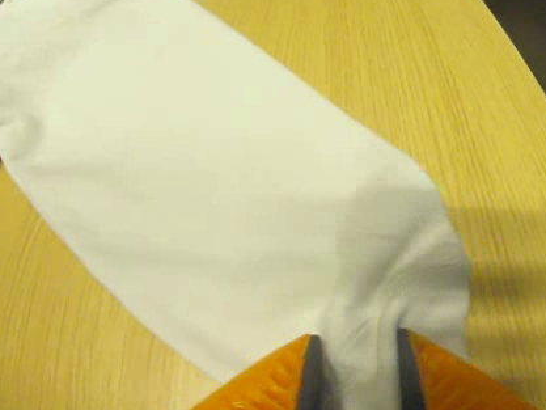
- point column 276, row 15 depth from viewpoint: 29.8 centimetres.
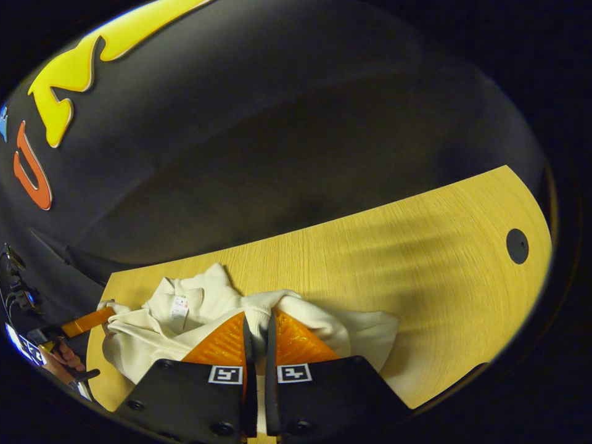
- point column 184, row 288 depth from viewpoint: 26.8 centimetres.
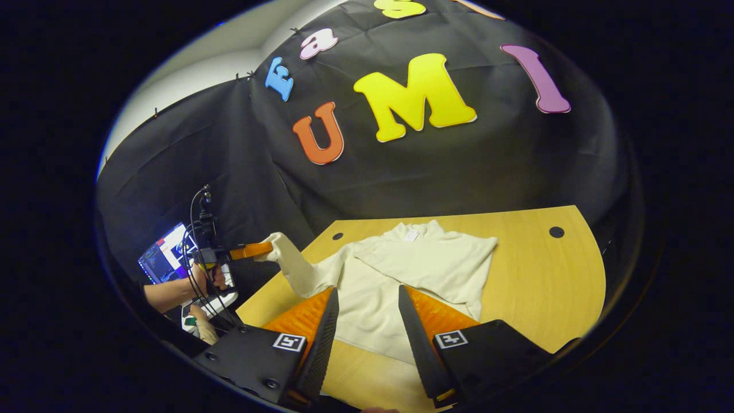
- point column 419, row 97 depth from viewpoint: 46.3 centimetres.
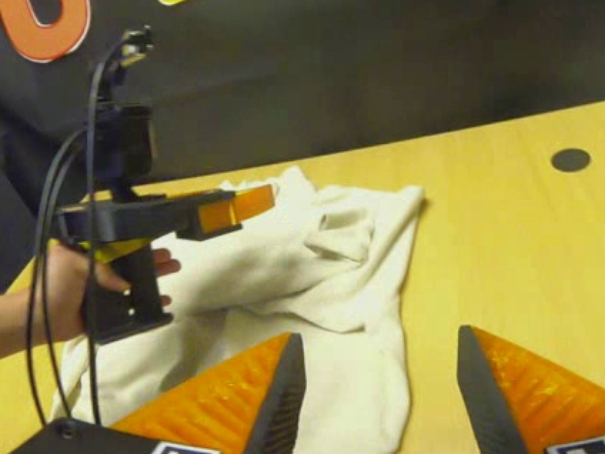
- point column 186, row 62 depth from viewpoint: 71.1 centimetres.
